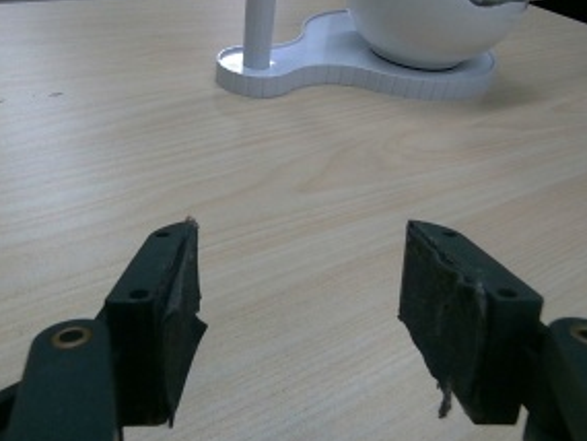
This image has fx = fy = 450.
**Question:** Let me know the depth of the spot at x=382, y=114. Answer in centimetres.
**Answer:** About 31.4 cm

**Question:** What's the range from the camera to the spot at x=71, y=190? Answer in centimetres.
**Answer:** About 21.1 cm

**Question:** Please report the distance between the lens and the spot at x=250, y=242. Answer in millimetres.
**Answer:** About 201 mm

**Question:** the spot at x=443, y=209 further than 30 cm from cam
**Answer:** Nope

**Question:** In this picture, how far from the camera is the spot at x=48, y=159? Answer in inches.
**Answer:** About 8.9 in

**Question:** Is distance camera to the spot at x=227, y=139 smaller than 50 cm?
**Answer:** Yep

